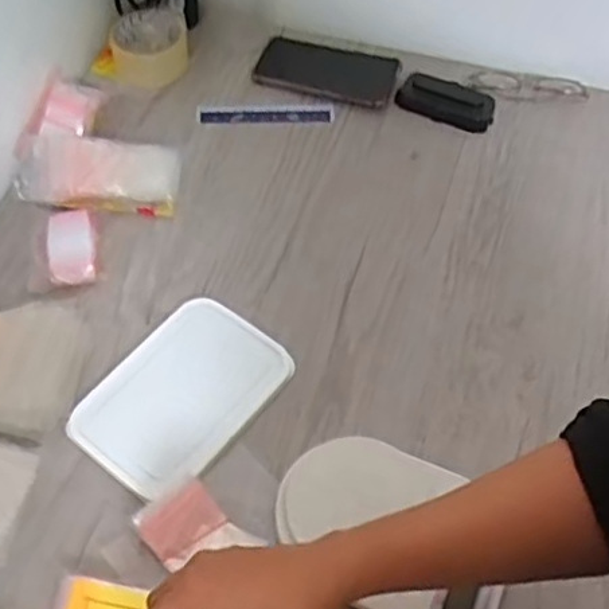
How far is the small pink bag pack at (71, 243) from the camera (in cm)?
78.0
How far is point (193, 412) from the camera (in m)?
0.693
